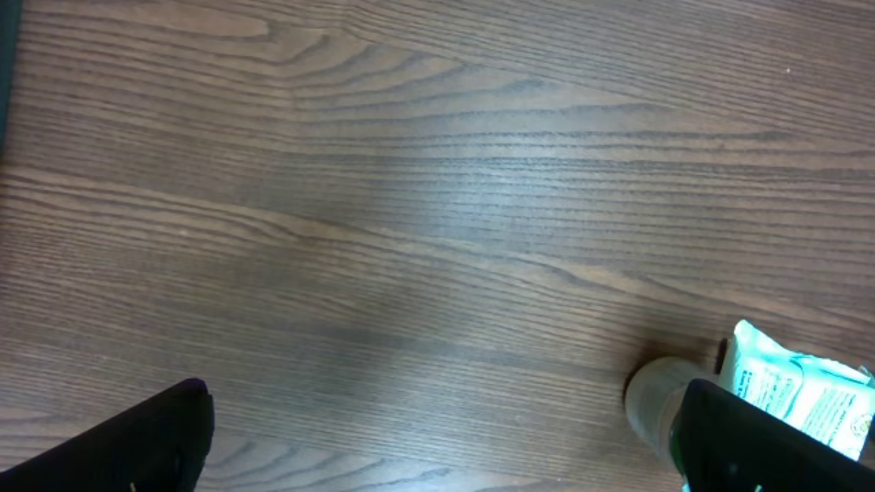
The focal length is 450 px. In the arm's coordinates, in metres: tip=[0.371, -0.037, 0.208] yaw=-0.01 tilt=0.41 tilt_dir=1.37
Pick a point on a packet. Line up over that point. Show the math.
Packet: pixel (807, 388)
Going straight down, the gripper lands at: (412, 277)
Error right in the picture ~ 0.280 m
Error up in the picture ~ -0.076 m
Picture right, in the arm's axes = (cos(yaw), sin(yaw)) = (cos(-0.01), sin(-0.01)) = (1.000, -0.010)
Picture up, in the arm's axes = (-sin(yaw), cos(yaw)) = (0.010, 1.000)
Move = error right * picture right + error up * picture up = 0.280 * (1.000, -0.010) + (-0.076) * (0.010, 1.000) = (0.279, -0.079) m
Target = tip + move = (0.371, -0.037) + (0.279, -0.079) = (0.650, -0.116) m
Length of the move = sqrt(0.279**2 + (-0.079)**2) = 0.290 m
Lined up to begin with (within 0.02 m)? 0.290 >= 0.02, so no
